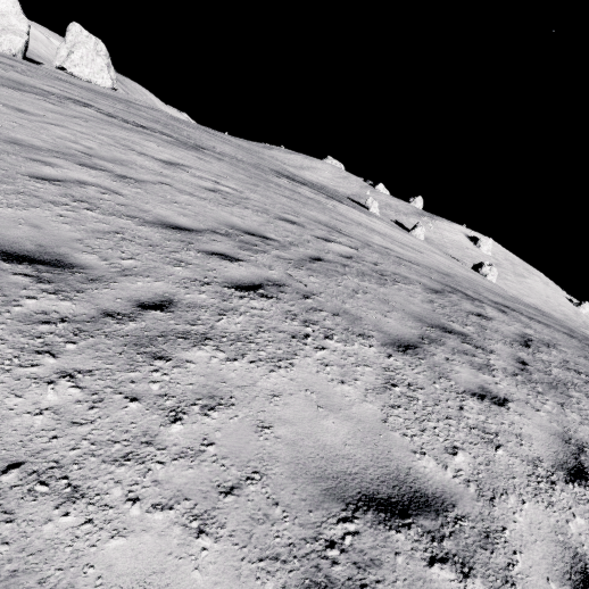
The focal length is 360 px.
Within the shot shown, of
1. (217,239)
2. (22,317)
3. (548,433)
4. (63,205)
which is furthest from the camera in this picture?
(217,239)

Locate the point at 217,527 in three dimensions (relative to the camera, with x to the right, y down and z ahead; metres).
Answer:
(-0.42, 1.29, 2.01)

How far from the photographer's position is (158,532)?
6.23 feet

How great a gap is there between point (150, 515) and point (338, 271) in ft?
18.5

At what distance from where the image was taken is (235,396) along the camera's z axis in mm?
2948

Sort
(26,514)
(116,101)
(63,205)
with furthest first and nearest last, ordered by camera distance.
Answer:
1. (116,101)
2. (63,205)
3. (26,514)

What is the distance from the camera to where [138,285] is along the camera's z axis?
4.00 metres

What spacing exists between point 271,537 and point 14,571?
1.19m

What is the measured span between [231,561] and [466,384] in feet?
11.6

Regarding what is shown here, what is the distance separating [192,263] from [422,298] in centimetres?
472

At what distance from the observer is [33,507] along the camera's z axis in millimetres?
1838

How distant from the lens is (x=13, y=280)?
3.41 metres

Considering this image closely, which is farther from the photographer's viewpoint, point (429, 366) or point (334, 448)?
point (429, 366)

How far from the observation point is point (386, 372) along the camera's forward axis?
13.1ft

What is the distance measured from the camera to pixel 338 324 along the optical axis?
15.3 feet

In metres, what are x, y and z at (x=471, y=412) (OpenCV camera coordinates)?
(1.91, 1.27, 3.85)

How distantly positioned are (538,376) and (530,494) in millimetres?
3284

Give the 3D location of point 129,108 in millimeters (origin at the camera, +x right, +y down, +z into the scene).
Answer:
(-8952, -10101, 20217)

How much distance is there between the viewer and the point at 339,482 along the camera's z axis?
99.3 inches

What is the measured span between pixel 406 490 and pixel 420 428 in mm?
797

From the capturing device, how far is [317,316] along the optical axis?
15.4 feet

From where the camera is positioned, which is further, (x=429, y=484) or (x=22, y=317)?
(x=22, y=317)
